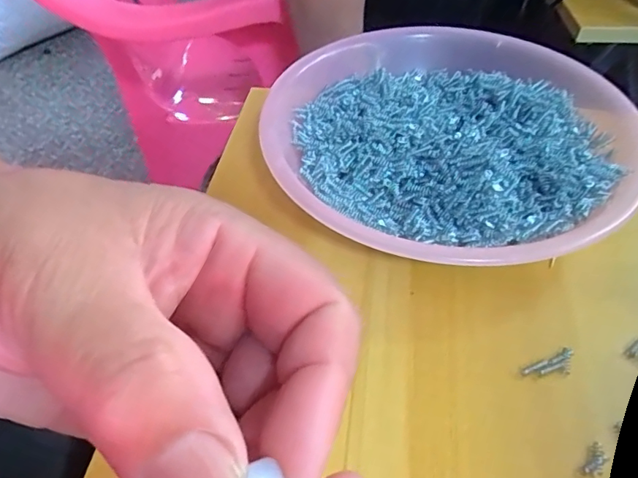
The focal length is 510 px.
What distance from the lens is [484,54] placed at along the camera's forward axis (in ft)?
1.031

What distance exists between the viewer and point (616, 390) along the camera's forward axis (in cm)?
20.2

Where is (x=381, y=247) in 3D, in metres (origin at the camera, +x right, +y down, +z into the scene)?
(0.025, 0.003, 0.209)

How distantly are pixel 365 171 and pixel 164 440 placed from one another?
203mm

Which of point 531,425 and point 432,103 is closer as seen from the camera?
point 531,425

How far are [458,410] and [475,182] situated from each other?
0.109 metres

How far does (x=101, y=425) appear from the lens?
0.085 m

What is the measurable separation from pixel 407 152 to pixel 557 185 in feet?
0.248

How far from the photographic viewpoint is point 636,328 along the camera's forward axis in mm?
217

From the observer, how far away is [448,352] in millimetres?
210

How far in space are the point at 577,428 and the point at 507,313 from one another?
50 mm

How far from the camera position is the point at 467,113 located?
0.299 m

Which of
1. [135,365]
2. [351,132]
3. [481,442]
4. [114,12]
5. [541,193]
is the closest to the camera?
[135,365]

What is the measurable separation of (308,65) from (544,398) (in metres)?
0.211

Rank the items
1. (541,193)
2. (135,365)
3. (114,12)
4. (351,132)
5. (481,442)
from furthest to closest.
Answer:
(114,12) > (351,132) > (541,193) > (481,442) > (135,365)

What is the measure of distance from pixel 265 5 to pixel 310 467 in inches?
18.71

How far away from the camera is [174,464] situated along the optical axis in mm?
86

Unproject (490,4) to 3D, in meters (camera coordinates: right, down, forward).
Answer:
(0.205, -0.282, 0.611)

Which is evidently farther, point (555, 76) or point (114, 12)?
point (114, 12)

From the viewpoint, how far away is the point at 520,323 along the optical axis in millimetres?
216

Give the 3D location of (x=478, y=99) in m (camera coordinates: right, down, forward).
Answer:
(0.095, -0.083, 0.302)

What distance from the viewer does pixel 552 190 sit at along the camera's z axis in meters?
0.244

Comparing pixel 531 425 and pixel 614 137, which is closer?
pixel 531 425
